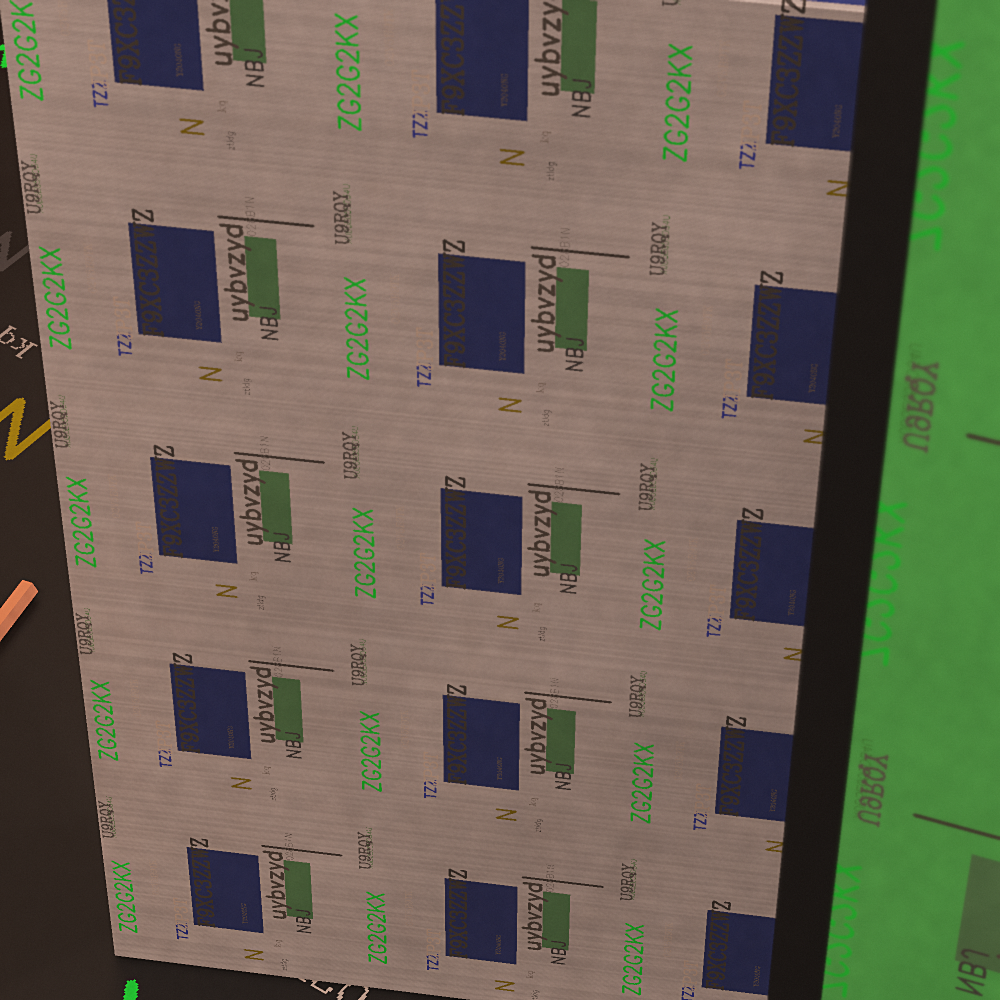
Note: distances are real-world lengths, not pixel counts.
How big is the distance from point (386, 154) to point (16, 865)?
0.891 ft

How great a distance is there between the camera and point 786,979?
0.51 meters

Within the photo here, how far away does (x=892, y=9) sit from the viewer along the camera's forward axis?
15.18 inches

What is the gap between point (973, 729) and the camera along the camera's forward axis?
0.46m

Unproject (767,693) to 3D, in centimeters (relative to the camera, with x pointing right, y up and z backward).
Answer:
(5.7, -4.1, -67.5)

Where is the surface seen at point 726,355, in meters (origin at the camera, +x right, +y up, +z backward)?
(0.044, 0.028, -0.614)

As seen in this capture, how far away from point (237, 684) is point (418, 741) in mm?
42

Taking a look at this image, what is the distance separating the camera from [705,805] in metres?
0.70

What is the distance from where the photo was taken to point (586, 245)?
601mm

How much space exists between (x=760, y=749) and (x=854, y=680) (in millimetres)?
226

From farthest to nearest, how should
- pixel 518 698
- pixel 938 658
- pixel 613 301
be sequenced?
pixel 518 698, pixel 613 301, pixel 938 658

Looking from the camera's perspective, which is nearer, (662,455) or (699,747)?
(662,455)

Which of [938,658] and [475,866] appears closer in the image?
[938,658]

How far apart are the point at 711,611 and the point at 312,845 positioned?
0.412ft

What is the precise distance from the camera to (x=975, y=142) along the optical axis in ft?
1.29

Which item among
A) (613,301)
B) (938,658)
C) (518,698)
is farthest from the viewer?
(518,698)

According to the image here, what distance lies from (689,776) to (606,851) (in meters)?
0.03

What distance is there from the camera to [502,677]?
2.244 feet

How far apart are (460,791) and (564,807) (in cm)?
2.4

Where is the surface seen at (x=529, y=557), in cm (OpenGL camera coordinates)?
(0.6, -1.2, -65.9)

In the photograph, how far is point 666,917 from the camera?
2.392 ft

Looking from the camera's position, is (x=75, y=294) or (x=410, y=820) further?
(x=410, y=820)

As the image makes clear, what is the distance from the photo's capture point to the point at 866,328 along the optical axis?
419 mm
